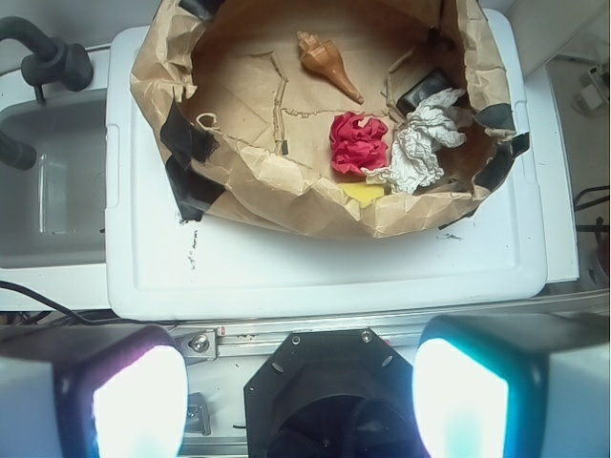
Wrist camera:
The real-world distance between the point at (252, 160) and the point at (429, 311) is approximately twenty-three centimetres.
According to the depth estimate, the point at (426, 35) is twenty-eight centimetres from the camera.
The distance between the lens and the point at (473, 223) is thirty centimetres.
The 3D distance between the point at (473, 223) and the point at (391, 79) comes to sixteen centimetres.
